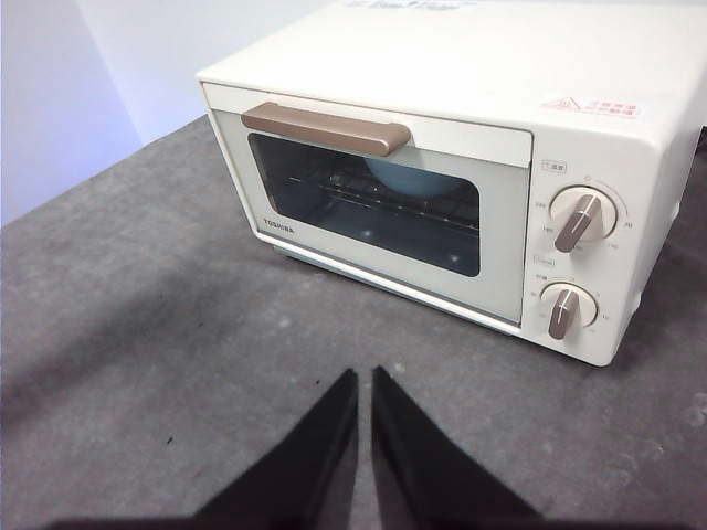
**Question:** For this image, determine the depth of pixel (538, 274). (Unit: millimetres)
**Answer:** About 331 millimetres.

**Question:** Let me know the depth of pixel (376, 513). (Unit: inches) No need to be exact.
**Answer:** About 13 inches.

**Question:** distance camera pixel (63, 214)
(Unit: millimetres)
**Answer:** About 698 millimetres.

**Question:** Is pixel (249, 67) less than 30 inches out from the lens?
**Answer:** Yes.

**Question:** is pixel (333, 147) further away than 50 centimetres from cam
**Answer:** No.

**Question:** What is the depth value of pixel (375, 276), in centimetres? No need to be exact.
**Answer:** About 45 centimetres.

